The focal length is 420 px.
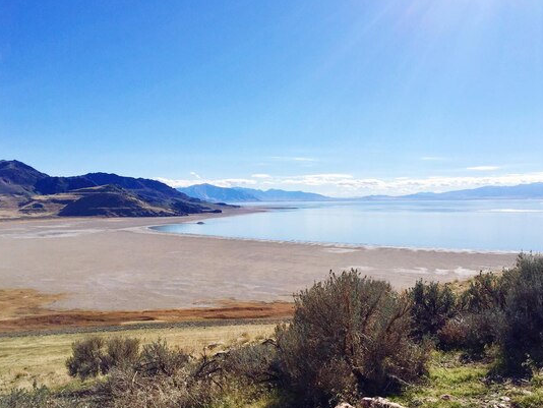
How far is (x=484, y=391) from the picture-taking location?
5.08m

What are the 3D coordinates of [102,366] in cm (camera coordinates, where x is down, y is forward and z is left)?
(450, 1143, 468)

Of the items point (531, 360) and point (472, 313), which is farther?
point (472, 313)

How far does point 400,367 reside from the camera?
5647mm

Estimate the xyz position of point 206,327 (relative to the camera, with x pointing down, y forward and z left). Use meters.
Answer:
(5.87, 19.80, 3.08)

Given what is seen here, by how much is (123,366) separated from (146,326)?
48.1 feet

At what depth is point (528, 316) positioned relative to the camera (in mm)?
6543

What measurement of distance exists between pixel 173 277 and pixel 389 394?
34.0 meters

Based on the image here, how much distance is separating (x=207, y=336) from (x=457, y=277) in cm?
2493

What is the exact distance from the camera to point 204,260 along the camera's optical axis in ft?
148

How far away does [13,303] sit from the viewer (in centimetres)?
2889

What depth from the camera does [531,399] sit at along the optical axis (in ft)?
14.9

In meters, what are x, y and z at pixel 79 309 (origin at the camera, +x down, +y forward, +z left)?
(7.13, 27.78, 12.87)

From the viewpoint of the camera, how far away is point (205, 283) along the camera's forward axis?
35.2 metres

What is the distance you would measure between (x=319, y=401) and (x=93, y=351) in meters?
9.28

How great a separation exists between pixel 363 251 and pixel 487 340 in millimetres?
42605

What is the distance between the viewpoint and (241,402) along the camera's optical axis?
5.60 meters

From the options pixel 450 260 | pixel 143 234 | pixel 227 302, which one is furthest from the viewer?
pixel 143 234

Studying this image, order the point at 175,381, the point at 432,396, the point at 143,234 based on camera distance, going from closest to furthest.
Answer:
the point at 432,396
the point at 175,381
the point at 143,234

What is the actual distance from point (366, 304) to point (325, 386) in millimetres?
1480

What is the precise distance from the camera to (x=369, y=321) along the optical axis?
6002mm

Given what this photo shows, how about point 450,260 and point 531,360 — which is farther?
point 450,260

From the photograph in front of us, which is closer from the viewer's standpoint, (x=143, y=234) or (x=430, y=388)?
(x=430, y=388)
